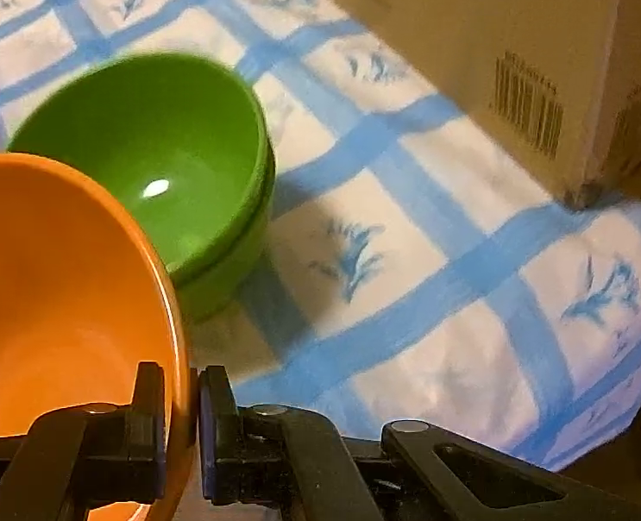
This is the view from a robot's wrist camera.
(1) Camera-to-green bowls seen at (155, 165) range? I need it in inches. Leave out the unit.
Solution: 15.3
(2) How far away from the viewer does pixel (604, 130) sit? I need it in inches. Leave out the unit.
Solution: 13.1
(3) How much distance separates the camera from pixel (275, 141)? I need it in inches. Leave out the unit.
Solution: 17.4
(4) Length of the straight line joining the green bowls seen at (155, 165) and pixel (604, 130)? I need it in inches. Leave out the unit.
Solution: 10.6
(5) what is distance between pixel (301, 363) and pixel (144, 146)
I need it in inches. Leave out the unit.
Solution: 6.5
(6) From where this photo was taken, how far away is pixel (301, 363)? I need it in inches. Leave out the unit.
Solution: 13.7
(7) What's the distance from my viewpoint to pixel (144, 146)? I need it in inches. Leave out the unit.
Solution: 15.1
